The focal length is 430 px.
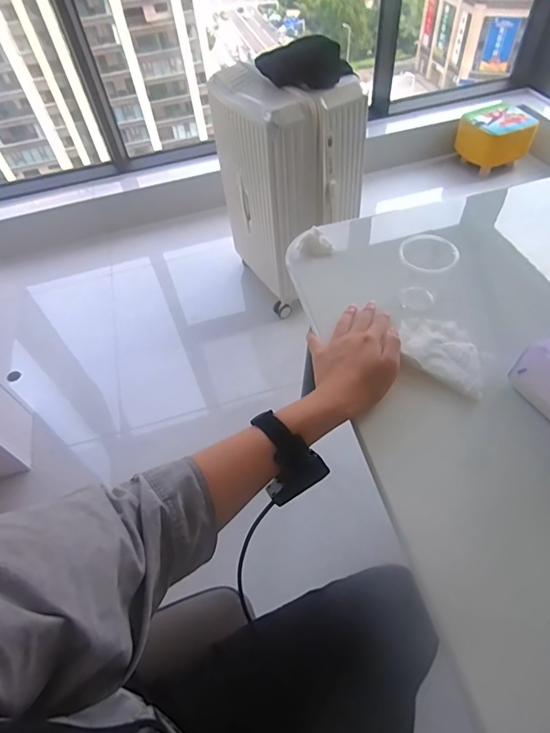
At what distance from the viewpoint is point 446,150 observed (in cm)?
224.3

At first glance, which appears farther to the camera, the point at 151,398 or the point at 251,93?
the point at 151,398

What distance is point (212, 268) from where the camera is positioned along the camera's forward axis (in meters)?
2.59

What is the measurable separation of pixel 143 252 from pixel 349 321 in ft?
7.03

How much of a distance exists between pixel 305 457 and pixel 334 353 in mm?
127

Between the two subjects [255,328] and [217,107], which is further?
[255,328]

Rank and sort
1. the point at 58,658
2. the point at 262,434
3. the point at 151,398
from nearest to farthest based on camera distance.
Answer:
the point at 58,658 < the point at 262,434 < the point at 151,398

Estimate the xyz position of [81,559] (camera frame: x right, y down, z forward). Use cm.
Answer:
(-12.3, 12.3, 27.3)

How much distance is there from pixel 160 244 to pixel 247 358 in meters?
0.86

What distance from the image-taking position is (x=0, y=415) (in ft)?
4.62

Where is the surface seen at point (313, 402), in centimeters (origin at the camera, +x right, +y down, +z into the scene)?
(4.1, 3.8, 45.1)

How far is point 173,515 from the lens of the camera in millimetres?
368

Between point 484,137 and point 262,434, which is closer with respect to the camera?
point 262,434

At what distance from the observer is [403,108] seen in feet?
7.34

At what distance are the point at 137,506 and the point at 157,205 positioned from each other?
2189 millimetres

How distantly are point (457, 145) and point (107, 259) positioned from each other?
1951mm

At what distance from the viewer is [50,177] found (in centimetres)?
210.6

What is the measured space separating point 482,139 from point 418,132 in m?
0.31

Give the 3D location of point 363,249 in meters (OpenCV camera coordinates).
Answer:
(0.136, -0.180, 0.657)

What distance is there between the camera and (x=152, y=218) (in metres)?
2.30

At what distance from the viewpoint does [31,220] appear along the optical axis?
2.14 meters

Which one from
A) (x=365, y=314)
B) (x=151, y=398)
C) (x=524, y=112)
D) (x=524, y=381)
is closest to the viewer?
(x=524, y=381)

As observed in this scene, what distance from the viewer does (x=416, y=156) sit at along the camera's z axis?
227.9cm
